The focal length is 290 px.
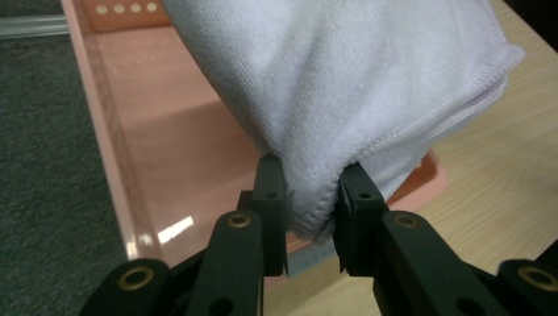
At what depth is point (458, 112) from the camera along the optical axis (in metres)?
0.122

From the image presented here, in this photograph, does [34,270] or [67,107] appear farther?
[67,107]

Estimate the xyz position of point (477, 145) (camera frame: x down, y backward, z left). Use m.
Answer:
(-0.015, -0.365, -0.258)

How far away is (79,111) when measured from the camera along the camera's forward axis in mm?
996

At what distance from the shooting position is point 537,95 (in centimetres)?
47.0

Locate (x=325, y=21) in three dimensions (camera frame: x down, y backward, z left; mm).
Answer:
(-46, -96, -16)

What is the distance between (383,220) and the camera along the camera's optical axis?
0.232 feet

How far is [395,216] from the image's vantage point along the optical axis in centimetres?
7.1

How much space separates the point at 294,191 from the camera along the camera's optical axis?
9.2 cm

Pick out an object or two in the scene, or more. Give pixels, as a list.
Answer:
- towel (367, 84)

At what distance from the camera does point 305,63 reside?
94 mm

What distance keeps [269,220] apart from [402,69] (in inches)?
3.72

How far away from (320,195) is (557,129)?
546 millimetres

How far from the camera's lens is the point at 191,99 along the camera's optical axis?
27.4cm

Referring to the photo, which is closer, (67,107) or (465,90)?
(465,90)

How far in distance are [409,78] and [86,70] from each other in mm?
177

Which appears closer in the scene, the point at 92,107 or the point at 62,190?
the point at 92,107

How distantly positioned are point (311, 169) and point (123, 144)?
0.181 m
